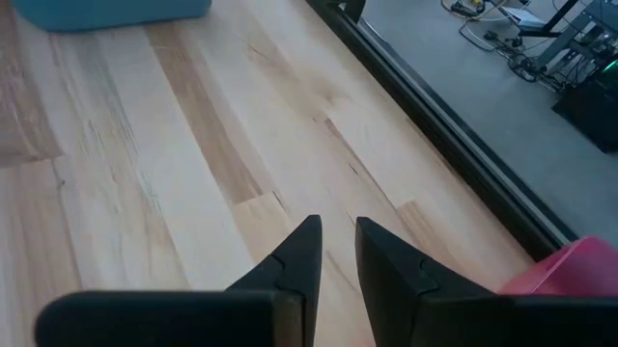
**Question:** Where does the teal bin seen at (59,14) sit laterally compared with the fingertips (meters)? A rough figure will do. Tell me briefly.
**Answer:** Something like 0.23 m to the left.

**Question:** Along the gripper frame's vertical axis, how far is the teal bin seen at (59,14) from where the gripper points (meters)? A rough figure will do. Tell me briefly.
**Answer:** The gripper should go 0.09 m up.

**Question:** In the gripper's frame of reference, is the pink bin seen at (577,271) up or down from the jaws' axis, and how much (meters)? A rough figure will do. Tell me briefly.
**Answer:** Shift 0.07 m down to line up.

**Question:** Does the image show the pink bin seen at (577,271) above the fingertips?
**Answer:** No.

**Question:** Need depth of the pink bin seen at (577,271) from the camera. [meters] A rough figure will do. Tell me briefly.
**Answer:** About 0.20 m.

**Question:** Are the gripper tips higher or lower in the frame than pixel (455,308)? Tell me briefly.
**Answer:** The gripper tips are higher in the frame.

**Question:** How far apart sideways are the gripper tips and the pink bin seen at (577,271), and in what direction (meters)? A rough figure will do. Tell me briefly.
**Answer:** Estimate: 0.17 m to the right.

